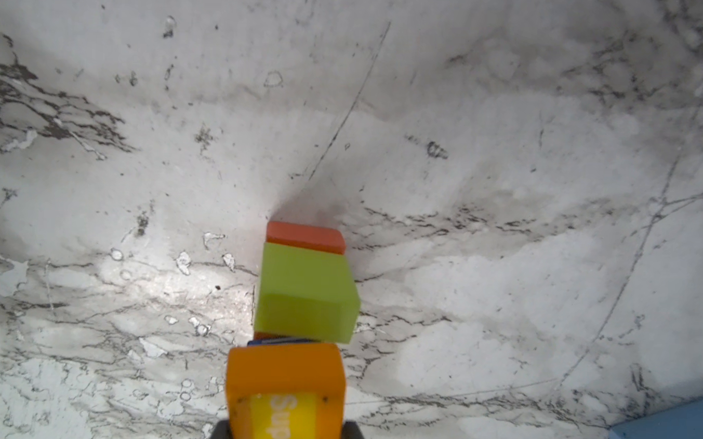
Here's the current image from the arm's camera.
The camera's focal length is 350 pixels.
[request] Tell me the distance from the camera to the surface at column 415, row 4. In cm, please.
[reply] 12.0
[request] What's the camera's distance to the surface at column 624, row 64, in cm?
[reply] 14.2
[request] the depth at the surface at column 446, row 344, in cm?
[reply] 17.4
